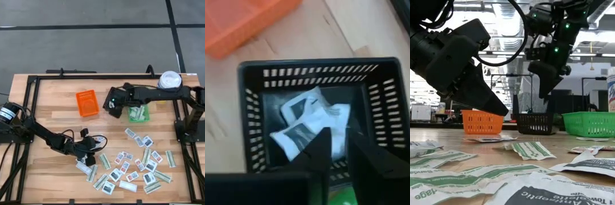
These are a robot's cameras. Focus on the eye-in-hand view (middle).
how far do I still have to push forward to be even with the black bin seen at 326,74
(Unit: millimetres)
92 millimetres in the pointing direction.

